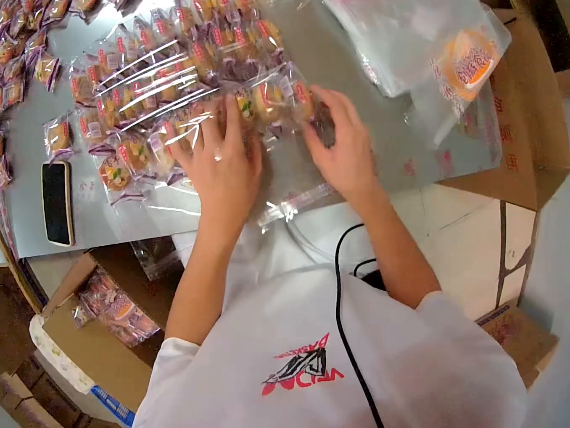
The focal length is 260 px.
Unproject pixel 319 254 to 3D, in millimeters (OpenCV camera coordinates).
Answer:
(62, 72, 454)

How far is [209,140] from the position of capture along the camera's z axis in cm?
28.9

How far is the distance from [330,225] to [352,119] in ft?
0.727

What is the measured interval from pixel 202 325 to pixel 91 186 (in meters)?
0.319

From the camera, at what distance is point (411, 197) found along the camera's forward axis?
112.3 centimetres

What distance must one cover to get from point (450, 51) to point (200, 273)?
0.566m

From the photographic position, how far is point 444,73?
0.346 metres

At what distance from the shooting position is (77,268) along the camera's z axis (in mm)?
568

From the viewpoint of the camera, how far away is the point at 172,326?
1.086 feet

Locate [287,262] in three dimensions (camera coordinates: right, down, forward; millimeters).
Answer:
(6, 86, 454)

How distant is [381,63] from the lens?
0.341 metres

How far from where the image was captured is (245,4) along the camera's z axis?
0.279m

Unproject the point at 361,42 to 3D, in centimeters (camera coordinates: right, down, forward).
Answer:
(12.8, -27.3, 33.7)

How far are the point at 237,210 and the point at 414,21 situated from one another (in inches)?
17.67

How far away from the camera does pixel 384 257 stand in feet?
1.127

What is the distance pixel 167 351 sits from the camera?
298 mm
